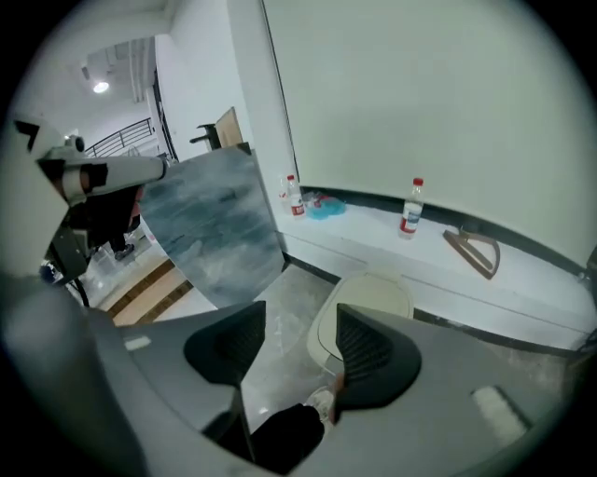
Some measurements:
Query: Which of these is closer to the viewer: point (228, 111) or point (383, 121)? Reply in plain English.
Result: The closer one is point (383, 121).
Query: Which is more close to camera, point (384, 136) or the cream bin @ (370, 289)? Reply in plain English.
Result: The closer one is the cream bin @ (370, 289).
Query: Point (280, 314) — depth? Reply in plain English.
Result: 71.3 cm or so.
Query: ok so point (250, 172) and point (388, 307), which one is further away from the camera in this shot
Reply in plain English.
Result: My answer is point (250, 172).
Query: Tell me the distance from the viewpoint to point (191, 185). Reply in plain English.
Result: Its depth is about 41.7 cm.
